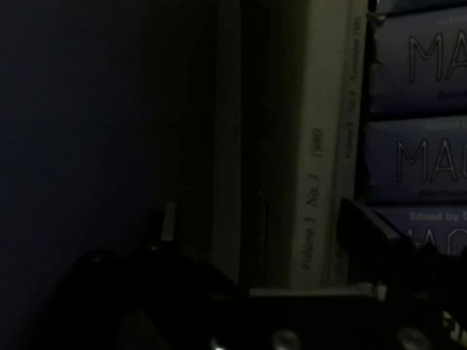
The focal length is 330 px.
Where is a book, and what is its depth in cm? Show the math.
Position in the image: (438, 158)
Endpoints: (437, 117), (441, 201)
Size in pixels = √((441 - 437)² + (201 - 117)²) = 84 px
Physical size ≈ 3.7 cm
Distance from the camera = focal length × physical size / size in pixels = 330 × 3.7 / 84 = 14.5 cm
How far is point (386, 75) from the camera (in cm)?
14.3
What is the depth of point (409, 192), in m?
0.152
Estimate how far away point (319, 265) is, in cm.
16.4
